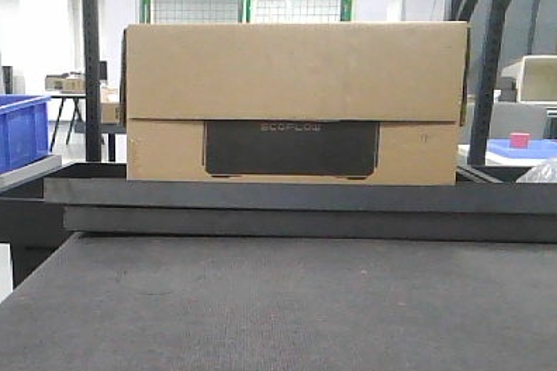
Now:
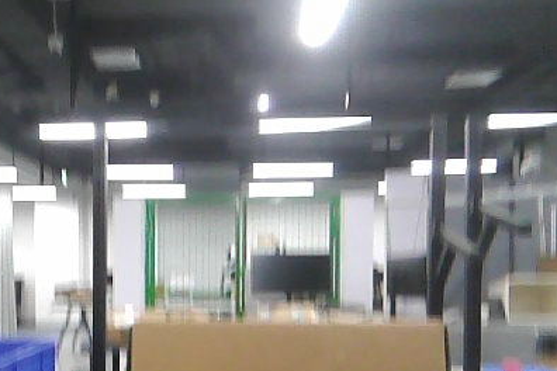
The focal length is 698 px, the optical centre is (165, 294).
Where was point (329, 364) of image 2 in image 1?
[340, 77]
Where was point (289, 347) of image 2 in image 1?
[297, 59]
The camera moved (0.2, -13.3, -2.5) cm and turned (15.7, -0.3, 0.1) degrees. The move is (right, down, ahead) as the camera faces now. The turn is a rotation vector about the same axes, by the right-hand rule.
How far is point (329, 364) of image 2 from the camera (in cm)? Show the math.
In image 1: (340, 77)
Lens distortion: small
With the camera's turn undone = (340, 77) rotated by (-15.7, 0.3, -0.1) degrees = (336, 274)
Disparity in y = 274 - 364 = -90 px
Pixels from centre = 274 - 294 = -20 px
Depth = (focal length · move down - pixels from centre · move ahead) / disparity = (698 · (-13.3) - (-20) · (-2.5)) / (-90) = (-9283.4 - 50) / (-90) = -9333.4 / (-90) = 103.7 cm
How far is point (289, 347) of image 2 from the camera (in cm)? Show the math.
In image 1: (297, 59)
Lens distortion: small
With the camera's turn undone = (297, 59) rotated by (-15.7, 0.3, -0.1) degrees = (294, 258)
Disparity in y = 258 - 347 = -89 px
Pixels from centre = 258 - 294 = -36 px
Depth = (focal length · move down - pixels from centre · move ahead) / disparity = (698 · (-13.3) - (-36) · (-2.5)) / (-89) = (-9283.4 - 90) / (-89) = -9373.4 / (-89) = 105.3 cm
